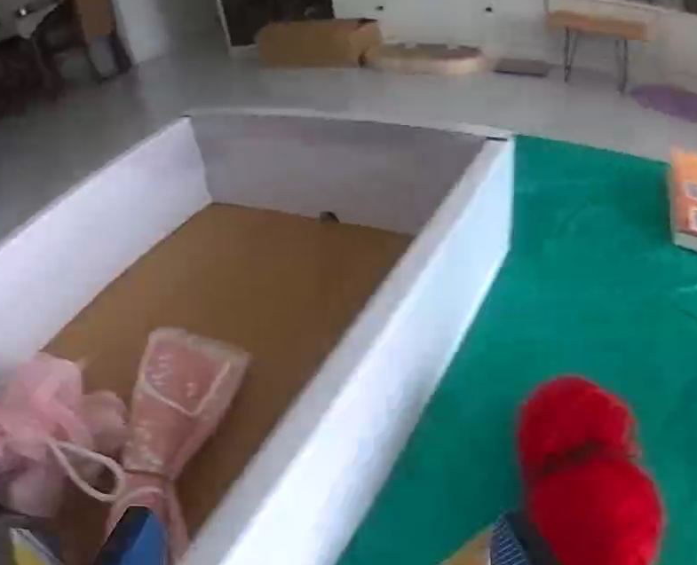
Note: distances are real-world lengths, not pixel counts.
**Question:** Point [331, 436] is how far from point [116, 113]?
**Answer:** 304.8 centimeters

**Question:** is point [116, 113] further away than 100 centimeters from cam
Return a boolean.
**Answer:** True

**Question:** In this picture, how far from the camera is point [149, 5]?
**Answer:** 366.3 centimeters

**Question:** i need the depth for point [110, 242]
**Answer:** 42.6 centimeters

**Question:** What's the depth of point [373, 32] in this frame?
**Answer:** 269.1 centimeters

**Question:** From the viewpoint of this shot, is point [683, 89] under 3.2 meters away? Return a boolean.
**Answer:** True

